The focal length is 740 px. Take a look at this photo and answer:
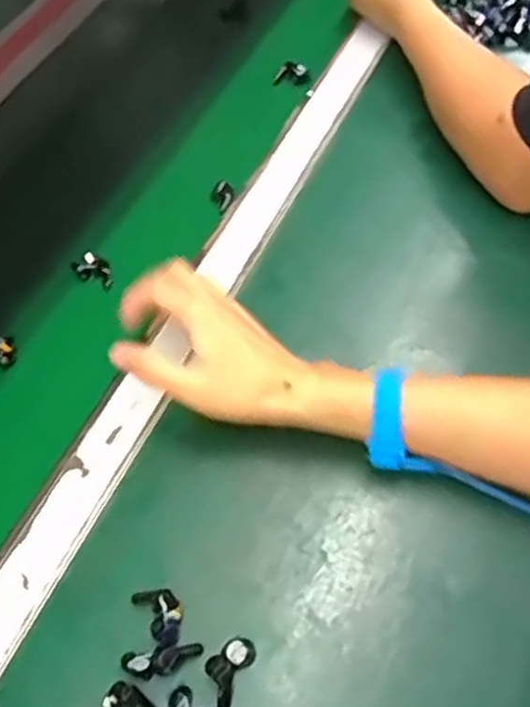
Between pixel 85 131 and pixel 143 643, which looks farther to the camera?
pixel 85 131

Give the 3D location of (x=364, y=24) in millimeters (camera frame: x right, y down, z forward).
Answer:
(107, -351, 812)

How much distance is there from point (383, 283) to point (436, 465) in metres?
0.219

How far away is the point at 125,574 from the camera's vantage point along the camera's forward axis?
0.459 metres

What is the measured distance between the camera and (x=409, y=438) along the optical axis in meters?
0.479

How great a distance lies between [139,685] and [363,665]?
0.427 feet

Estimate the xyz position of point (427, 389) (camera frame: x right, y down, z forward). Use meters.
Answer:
(0.104, 0.023, 0.473)

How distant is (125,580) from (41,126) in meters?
0.614

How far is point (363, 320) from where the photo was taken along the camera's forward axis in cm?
62.5

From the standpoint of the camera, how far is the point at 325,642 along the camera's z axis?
432 millimetres

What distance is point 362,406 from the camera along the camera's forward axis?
0.481 meters

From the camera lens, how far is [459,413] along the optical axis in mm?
465

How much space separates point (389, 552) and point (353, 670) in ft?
0.251

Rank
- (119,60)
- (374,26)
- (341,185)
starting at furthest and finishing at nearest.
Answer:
(119,60)
(374,26)
(341,185)

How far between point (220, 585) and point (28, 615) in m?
0.121

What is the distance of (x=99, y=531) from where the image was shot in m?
0.467

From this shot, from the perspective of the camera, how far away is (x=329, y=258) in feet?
2.131

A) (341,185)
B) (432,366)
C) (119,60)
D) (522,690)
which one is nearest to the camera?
(522,690)

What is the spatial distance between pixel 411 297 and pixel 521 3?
38.8 centimetres

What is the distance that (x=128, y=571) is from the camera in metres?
0.459

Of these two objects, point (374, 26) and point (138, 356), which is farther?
point (374, 26)

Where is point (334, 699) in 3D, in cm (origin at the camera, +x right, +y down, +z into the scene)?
(3.9, 19.6, 41.1)
